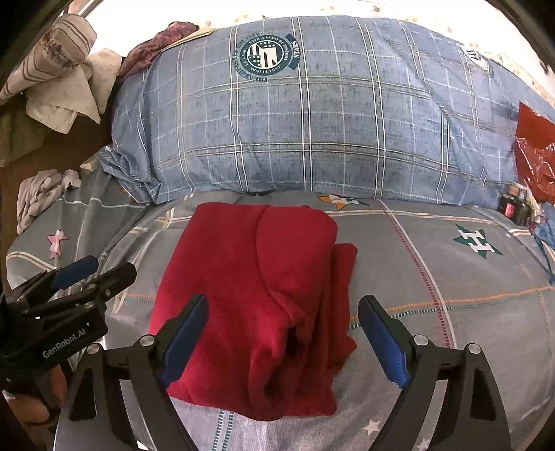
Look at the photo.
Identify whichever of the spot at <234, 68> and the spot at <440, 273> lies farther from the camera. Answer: the spot at <234, 68>
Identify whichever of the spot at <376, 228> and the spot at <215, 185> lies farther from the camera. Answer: the spot at <215, 185>
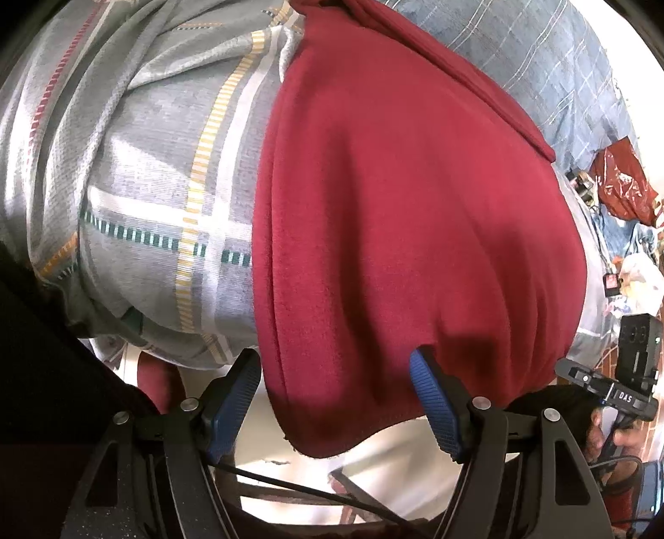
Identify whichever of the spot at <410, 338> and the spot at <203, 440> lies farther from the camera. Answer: the spot at <410, 338>
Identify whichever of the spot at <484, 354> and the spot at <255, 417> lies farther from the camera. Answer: the spot at <255, 417>
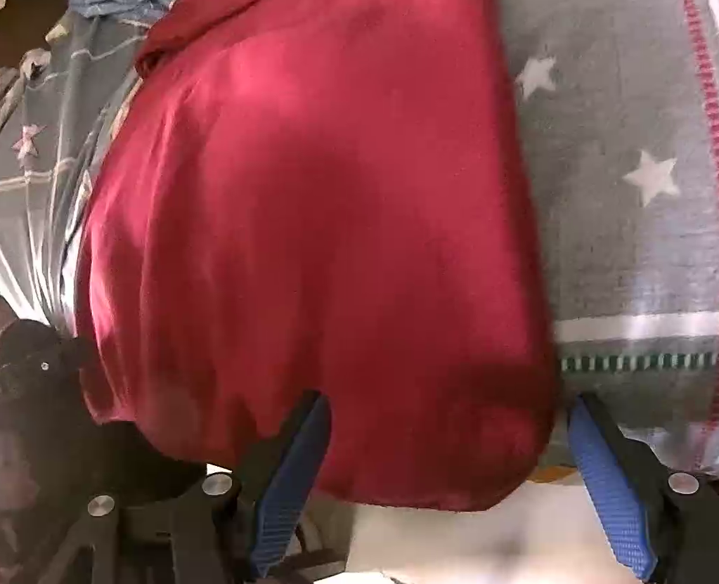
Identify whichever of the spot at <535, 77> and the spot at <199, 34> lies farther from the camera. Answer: the spot at <199, 34>
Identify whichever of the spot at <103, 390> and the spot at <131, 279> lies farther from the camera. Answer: the spot at <103, 390>
